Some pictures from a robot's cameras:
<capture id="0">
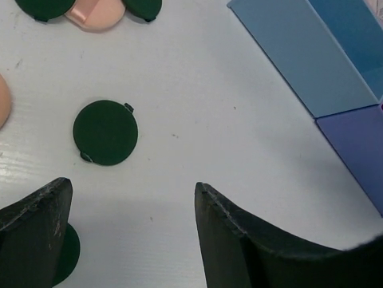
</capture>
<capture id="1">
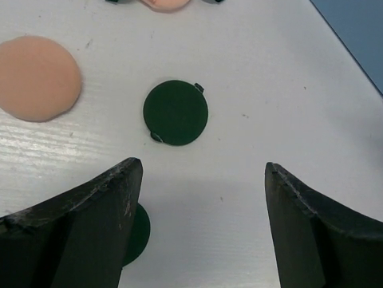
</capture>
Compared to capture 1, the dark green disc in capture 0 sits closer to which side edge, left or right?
left
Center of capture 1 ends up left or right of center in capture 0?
left
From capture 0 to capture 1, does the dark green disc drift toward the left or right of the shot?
right
